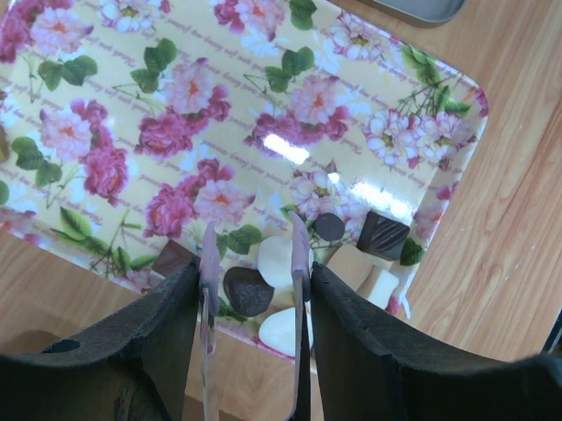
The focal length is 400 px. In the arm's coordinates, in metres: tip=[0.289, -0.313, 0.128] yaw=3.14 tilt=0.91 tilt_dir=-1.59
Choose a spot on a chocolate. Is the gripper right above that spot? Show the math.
Chocolate: at (384, 232)
Where the gripper would land: (251, 253)
Error right in the picture ≈ 0.083 m
Error up in the picture ≈ 0.014 m
Picture right, in the arm's axes = (cos(yaw), sin(yaw)) = (cos(3.14), sin(3.14)) = (-1.000, 0.002)
Picture up, in the arm's axes = (-sin(yaw), cos(yaw)) = (-0.002, -1.000)
Move = error right × picture right + error up × picture up = 0.083 × (-1.000, 0.002) + 0.014 × (-0.002, -1.000) = (-0.083, -0.014) m
Target = tip + move = (0.289, -0.313) + (-0.083, -0.014) = (0.206, -0.327) m
Length of the move = √((-0.083)² + (-0.014)²) = 0.084 m
Lined up (within 0.02 m)? 0.084 ≥ 0.02, so no
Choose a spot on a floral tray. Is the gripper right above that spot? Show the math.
Floral tray: at (227, 112)
Where the gripper would land: (251, 253)
Error right in the picture ≈ -0.016 m
Error up in the picture ≈ 0.091 m
Picture right, in the arm's axes = (cos(yaw), sin(yaw)) = (cos(3.14), sin(3.14)) = (-1.000, 0.002)
Picture up, in the arm's axes = (-sin(yaw), cos(yaw)) = (-0.002, -1.000)
Move = error right × picture right + error up × picture up = -0.016 × (-1.000, 0.002) + 0.091 × (-0.002, -1.000) = (0.016, -0.091) m
Target = tip + move = (0.289, -0.313) + (0.016, -0.091) = (0.305, -0.404) m
Length of the move = √(0.016² + (-0.091)²) = 0.092 m
Lined up (within 0.02 m)? 0.092 ≥ 0.02, so no
